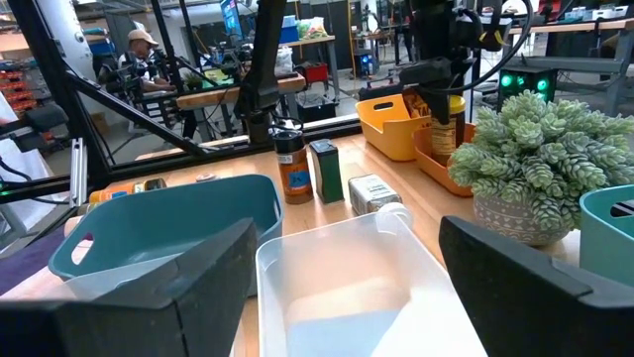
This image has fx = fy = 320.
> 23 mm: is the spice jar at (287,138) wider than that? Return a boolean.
True
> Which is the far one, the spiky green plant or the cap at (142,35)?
The cap.
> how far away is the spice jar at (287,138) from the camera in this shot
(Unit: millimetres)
455 mm.
